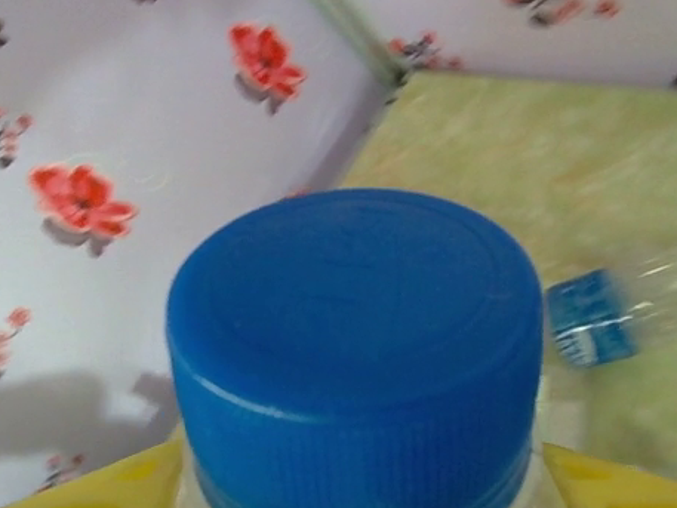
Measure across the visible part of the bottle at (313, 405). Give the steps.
True size: about 4.1 cm
Opposite edges: (183, 417), (536, 387)
Size in pixels = sqrt((536 - 183)^2 + (417 - 387)^2) = 354 px
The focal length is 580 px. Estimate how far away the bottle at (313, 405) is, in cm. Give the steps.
Depth = focal length * true size / size in pixels = 580 * 4.1 / 354 = 6.7 cm
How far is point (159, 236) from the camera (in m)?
0.697
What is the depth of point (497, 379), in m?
0.060
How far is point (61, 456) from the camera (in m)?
0.696
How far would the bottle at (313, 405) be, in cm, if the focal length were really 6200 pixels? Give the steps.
Depth = focal length * true size / size in pixels = 6200 * 4.1 / 354 = 71.8 cm
